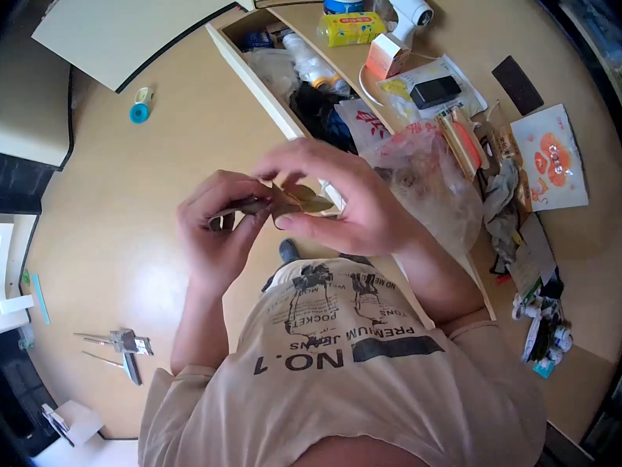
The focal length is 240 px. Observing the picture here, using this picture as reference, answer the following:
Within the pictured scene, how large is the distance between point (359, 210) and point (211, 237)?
4.95 inches

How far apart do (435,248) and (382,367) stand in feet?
0.48

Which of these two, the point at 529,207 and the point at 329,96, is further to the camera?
the point at 329,96

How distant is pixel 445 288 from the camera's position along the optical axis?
0.26m

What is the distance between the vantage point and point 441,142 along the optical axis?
18.36 inches

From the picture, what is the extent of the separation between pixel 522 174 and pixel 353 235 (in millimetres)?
536

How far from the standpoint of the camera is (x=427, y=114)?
1.584 feet

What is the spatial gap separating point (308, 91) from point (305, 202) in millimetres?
554

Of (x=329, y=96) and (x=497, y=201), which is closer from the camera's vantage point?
(x=497, y=201)

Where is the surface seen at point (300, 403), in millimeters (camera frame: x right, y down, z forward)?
(-10, 157, 181)

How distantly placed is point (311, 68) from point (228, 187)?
0.57m

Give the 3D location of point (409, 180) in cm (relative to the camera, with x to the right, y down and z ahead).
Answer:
(22.5, -11.9, 50.5)

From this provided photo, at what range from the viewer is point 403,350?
223mm

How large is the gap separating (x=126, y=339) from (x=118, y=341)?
133mm

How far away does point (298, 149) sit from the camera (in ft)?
0.54

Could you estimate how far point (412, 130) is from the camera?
430 millimetres

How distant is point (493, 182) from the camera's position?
0.47 metres

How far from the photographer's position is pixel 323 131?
64.3 cm

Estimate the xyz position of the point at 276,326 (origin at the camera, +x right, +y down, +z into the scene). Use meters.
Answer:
(-0.048, 0.130, 0.313)

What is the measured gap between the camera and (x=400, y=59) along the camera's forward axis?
40.8 cm
